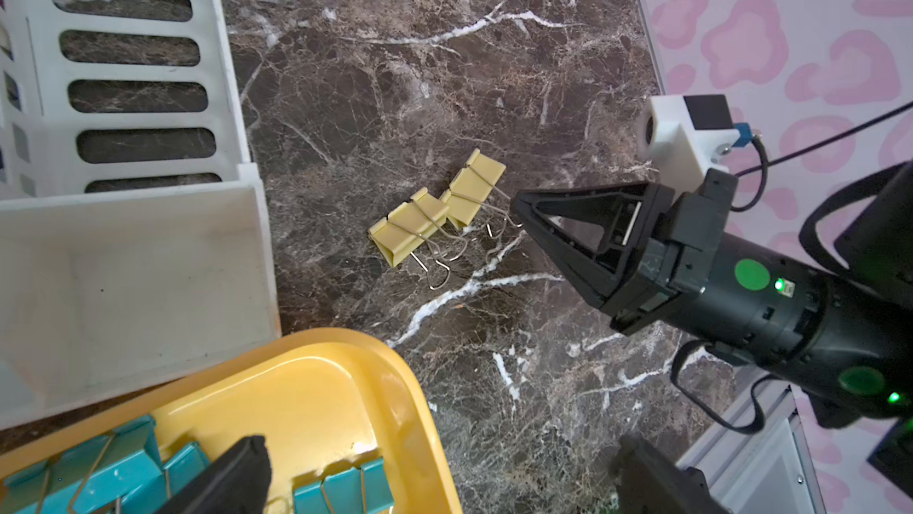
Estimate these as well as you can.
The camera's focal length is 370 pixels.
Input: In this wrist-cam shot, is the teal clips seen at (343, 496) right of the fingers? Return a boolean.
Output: false
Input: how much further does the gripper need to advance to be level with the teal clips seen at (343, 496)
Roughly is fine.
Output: 6 cm
